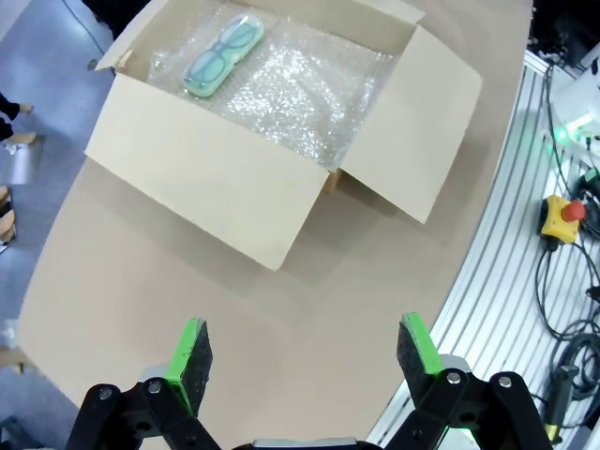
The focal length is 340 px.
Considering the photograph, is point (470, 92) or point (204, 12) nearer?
point (470, 92)

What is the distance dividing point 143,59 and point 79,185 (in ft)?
0.76

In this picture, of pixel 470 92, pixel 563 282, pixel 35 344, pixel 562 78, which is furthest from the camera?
pixel 562 78

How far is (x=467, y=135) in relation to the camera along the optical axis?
1.535ft

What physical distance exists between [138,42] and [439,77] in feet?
1.44

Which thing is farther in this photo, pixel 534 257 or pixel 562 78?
pixel 562 78

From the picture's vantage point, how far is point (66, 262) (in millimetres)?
461

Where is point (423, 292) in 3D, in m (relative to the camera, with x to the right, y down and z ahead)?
(0.168, 0.085, 0.436)

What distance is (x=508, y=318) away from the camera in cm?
55.7

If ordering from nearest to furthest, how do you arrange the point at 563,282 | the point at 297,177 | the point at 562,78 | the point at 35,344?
the point at 297,177 < the point at 35,344 < the point at 563,282 < the point at 562,78

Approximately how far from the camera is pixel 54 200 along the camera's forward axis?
1465mm

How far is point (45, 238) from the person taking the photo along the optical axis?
4.684ft

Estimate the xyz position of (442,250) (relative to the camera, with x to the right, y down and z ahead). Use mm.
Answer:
(197, 29, 443)

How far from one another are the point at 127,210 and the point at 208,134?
19.4cm

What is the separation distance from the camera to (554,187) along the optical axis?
0.60 metres

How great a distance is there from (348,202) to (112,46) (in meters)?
0.47

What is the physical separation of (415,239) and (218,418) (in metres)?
0.37

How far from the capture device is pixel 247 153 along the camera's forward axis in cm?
37.6

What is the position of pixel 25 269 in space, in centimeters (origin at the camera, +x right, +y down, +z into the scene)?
(-147.2, 21.2, 139.8)

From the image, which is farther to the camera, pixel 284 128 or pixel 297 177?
pixel 284 128

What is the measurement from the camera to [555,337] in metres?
0.54

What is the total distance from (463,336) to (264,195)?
1.473 ft

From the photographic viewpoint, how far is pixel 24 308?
455mm
